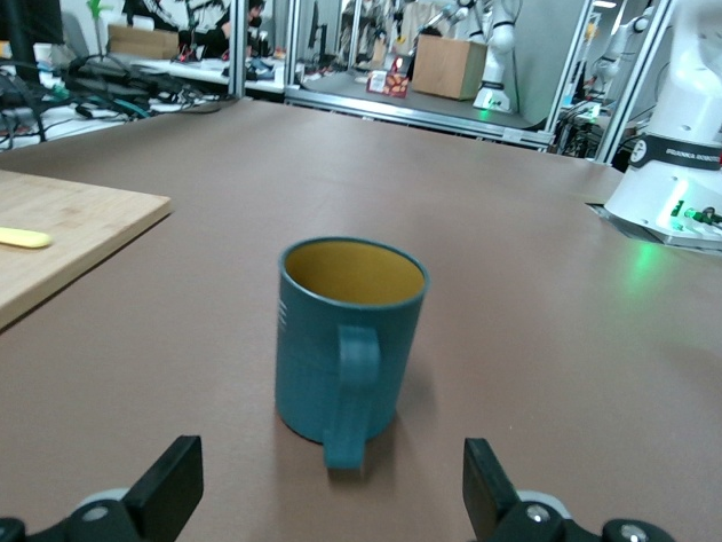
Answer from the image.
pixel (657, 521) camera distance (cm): 23
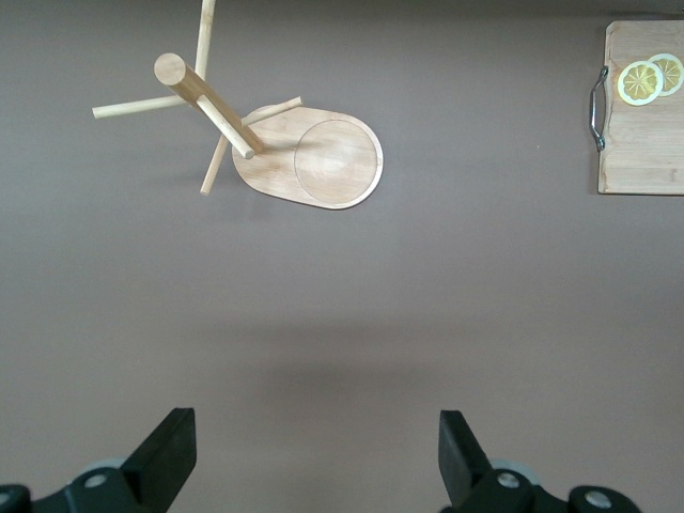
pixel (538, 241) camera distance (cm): 61
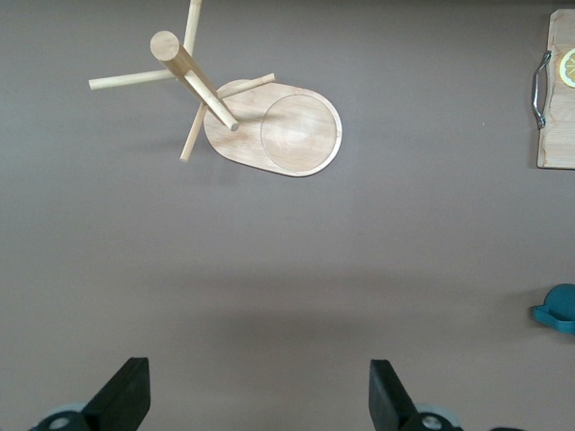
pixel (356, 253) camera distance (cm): 61
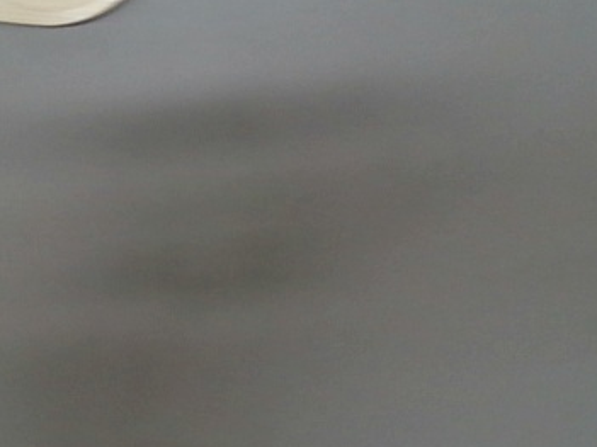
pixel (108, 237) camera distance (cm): 41
